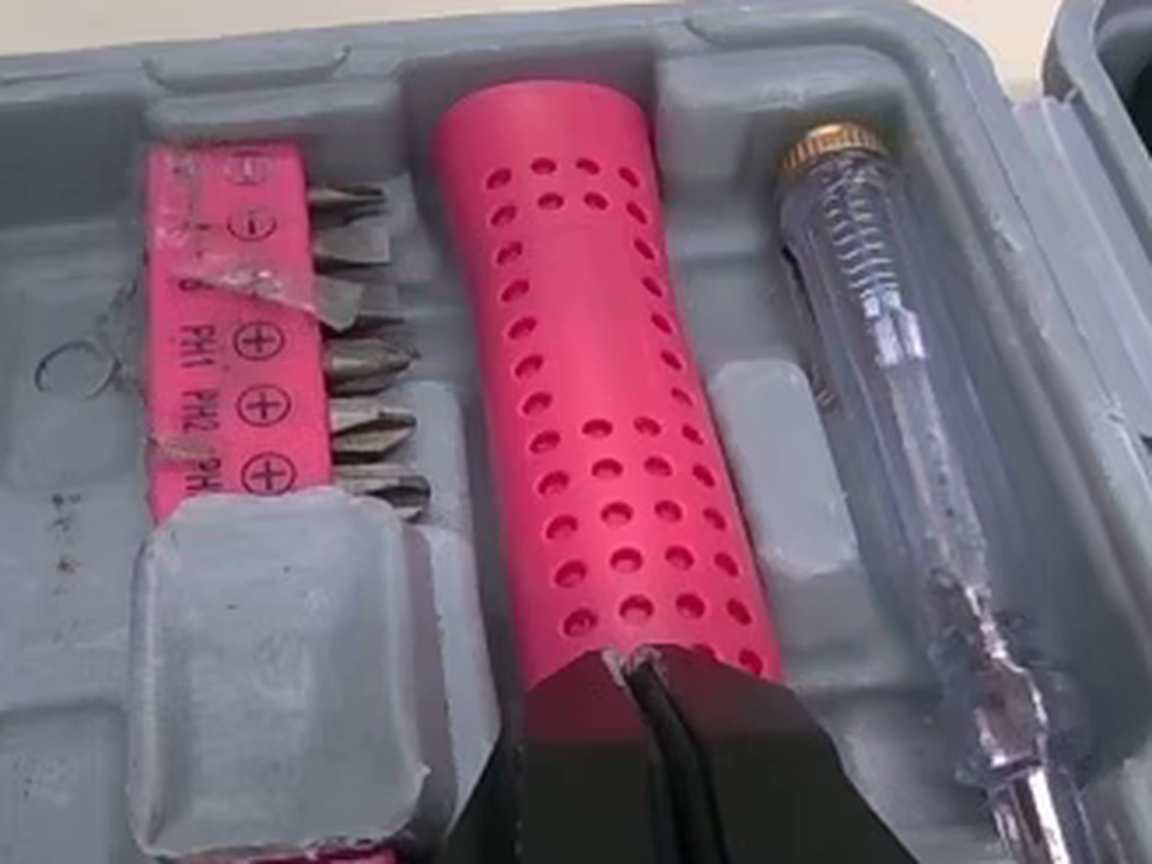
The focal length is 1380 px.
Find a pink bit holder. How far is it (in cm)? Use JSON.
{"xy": [618, 505], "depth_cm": 11.6}
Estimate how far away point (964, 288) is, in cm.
13.1
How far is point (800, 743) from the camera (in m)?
0.08
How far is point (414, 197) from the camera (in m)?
0.15
